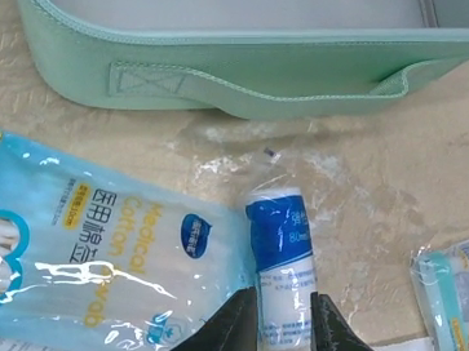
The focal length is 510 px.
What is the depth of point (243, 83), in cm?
24.3
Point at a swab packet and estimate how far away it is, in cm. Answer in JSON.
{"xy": [22, 240], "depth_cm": 21.9}
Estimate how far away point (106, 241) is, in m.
0.23
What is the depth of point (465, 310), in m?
0.32
